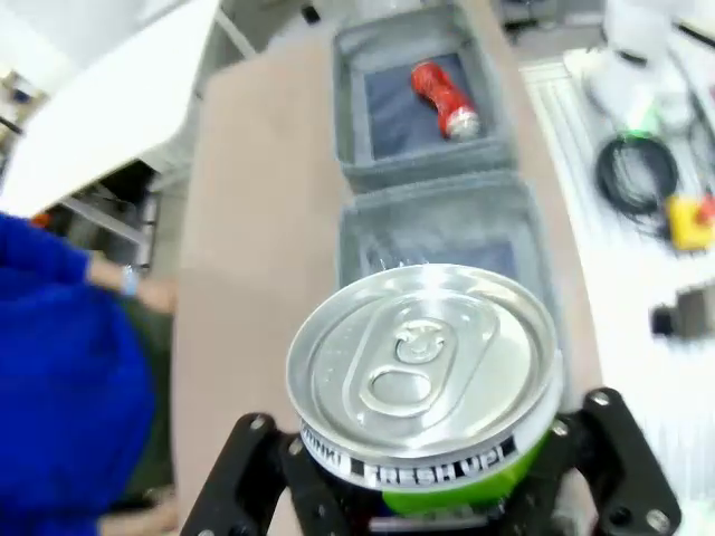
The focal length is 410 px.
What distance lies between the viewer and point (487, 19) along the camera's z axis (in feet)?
1.926

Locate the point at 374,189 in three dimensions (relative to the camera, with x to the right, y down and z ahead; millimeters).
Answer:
(20, -103, 485)

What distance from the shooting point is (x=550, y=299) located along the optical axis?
1.190 feet

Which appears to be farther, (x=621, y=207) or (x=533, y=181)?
(x=621, y=207)

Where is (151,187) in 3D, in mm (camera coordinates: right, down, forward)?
(-1024, -432, 1801)

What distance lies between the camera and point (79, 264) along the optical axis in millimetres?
580

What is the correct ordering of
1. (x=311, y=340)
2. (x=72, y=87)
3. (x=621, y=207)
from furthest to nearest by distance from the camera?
(x=72, y=87) > (x=621, y=207) > (x=311, y=340)

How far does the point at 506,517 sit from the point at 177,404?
592 mm

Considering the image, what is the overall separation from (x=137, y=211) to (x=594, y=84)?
1.920 metres

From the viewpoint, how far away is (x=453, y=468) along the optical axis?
0.255 feet

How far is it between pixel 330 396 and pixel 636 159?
68.8 centimetres

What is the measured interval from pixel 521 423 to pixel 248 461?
0.232 ft

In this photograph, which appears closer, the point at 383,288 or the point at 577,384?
the point at 383,288

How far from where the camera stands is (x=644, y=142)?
54.1 centimetres

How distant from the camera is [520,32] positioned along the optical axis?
1395 mm

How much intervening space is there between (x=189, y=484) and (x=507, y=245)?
55.3 cm

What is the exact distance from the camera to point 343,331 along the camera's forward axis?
11.5 centimetres

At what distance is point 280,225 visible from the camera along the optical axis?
591 millimetres

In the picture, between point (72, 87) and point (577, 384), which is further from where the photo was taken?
point (72, 87)

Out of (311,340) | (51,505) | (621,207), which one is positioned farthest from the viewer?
(621,207)

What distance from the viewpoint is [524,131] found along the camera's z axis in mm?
508

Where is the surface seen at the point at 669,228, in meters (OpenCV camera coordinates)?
(0.495, -0.073, 0.507)

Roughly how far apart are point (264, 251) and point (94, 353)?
0.296m
